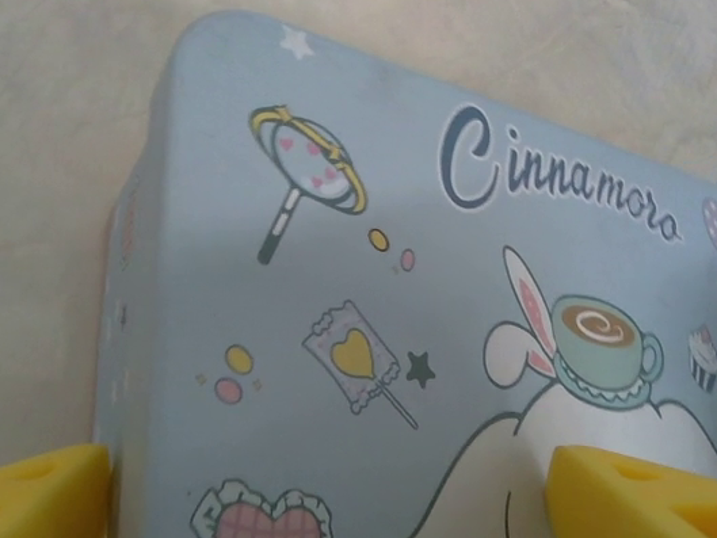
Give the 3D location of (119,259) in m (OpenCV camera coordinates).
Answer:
(-0.051, -0.002, 0.112)

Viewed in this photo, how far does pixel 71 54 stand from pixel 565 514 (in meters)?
0.159

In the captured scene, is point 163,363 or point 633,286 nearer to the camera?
point 163,363

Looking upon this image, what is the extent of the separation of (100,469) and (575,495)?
0.077 meters

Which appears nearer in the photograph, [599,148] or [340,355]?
[340,355]

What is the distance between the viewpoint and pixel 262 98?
9.2cm

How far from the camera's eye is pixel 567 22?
0.294 metres

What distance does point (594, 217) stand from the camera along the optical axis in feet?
0.420

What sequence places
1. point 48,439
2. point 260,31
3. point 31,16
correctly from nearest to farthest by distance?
point 260,31
point 48,439
point 31,16

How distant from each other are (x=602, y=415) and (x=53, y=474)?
0.104 meters

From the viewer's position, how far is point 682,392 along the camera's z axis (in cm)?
13.0

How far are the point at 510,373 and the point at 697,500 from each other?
3.7cm

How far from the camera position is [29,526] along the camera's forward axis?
0.214ft

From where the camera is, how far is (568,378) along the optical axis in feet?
0.367

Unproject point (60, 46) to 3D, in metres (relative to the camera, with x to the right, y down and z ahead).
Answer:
(-0.081, -0.060, 0.139)

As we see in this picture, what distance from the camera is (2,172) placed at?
124 millimetres

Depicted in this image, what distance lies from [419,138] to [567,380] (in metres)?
0.058

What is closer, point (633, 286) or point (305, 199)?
point (305, 199)

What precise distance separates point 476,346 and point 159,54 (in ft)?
0.409

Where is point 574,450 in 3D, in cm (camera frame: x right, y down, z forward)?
(3.5, 3.0, 8.8)

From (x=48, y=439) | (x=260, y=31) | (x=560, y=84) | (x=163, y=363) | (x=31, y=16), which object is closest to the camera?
(x=163, y=363)

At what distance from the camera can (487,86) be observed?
240 mm

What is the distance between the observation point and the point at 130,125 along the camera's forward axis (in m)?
0.145
